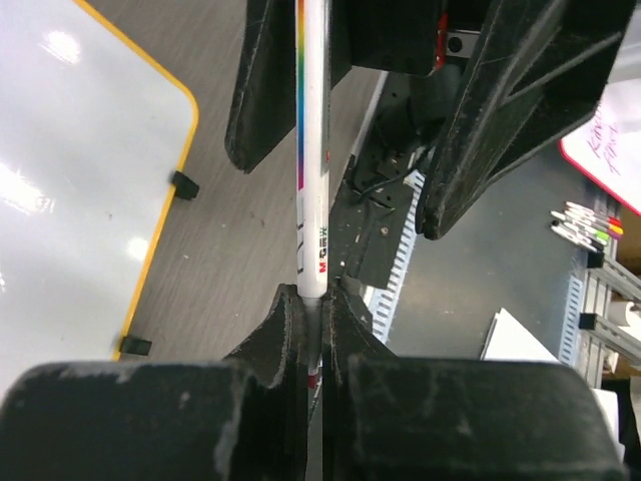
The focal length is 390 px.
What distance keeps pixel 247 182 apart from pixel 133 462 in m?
0.411

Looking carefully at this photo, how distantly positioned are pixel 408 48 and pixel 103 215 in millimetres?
262

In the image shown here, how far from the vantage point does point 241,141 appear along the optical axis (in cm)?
12.8

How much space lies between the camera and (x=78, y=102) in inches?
11.20

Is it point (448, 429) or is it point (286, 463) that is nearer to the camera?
point (448, 429)

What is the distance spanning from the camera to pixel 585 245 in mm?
697

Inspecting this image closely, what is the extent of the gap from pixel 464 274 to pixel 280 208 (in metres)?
0.288

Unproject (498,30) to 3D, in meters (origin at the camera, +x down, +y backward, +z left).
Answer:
(-0.049, -0.090, -0.041)

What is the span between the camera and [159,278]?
37.3 centimetres

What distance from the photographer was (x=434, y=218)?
0.320 feet

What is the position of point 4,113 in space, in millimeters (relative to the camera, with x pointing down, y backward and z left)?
(-82, -247, 201)

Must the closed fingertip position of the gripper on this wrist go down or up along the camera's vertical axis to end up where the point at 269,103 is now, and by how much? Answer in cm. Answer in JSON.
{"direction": "up", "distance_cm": 6.5}

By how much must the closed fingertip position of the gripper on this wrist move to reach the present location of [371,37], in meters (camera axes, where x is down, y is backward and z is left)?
(-0.103, -0.011, -0.024)

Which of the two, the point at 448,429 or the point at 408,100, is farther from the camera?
the point at 408,100

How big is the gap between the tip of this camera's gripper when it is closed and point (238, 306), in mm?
273

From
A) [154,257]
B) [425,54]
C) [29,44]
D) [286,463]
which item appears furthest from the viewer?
[154,257]

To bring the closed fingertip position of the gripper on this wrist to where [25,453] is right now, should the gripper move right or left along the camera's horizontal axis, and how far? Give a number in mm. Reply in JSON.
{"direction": "left", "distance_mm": 19}

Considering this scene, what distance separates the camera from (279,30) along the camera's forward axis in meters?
0.126

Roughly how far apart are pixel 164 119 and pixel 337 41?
241 millimetres

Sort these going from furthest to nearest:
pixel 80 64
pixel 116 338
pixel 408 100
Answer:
pixel 408 100 → pixel 116 338 → pixel 80 64

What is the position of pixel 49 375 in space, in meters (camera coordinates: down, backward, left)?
(0.011, -0.033, 0.023)

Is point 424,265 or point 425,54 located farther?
point 424,265

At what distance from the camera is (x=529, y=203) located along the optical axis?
65.0 cm

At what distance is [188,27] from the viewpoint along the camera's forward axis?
417mm

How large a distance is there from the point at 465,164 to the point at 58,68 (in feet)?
0.980

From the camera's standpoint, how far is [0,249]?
0.252 metres

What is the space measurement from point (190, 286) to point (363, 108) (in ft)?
1.022
